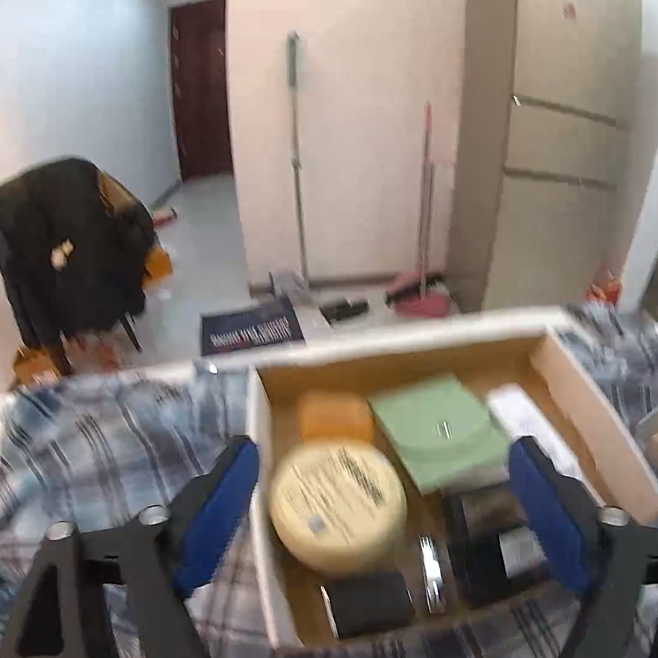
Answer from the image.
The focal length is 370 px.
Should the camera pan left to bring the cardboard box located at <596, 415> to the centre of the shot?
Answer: No.
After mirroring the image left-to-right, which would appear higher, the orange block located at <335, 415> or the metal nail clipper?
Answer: The orange block.
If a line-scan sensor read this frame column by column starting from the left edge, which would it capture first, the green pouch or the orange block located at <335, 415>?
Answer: The orange block.
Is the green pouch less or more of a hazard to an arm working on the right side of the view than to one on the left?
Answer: More.
